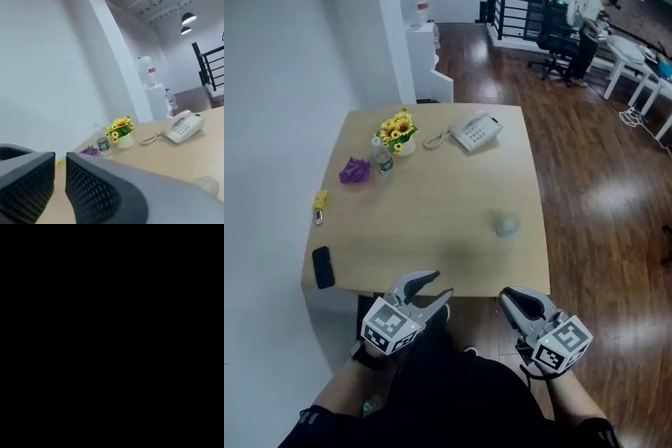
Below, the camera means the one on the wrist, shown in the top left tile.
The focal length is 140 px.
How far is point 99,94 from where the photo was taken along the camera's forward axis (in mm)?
1477

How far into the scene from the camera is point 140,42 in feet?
11.31

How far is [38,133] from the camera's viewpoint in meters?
0.83

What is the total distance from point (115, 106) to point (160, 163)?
98.3 centimetres

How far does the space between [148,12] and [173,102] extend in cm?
325.4

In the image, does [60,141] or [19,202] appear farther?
[60,141]

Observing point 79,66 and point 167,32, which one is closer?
point 79,66

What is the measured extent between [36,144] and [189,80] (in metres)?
5.76

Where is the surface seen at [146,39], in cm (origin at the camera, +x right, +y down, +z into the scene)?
(117.3, -215.4, 408.9)

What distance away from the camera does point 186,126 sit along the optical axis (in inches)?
30.43

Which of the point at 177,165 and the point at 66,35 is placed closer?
the point at 177,165

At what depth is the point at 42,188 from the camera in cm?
9.0

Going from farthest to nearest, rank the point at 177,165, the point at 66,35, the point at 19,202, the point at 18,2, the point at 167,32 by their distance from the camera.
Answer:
the point at 167,32 → the point at 66,35 → the point at 18,2 → the point at 177,165 → the point at 19,202

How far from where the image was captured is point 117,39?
157.8 cm

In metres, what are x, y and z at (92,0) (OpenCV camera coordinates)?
(-0.147, -1.288, 1.322)

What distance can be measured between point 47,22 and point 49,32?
106 millimetres

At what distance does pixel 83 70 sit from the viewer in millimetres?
1327

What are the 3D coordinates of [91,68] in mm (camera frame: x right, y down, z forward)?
(-207, -467, 1441)

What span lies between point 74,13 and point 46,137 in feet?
4.67

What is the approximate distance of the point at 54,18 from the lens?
108.0cm

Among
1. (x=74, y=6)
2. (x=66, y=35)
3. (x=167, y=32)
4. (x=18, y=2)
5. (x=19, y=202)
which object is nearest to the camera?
(x=19, y=202)

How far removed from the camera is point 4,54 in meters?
0.66

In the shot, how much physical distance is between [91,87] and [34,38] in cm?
71.7
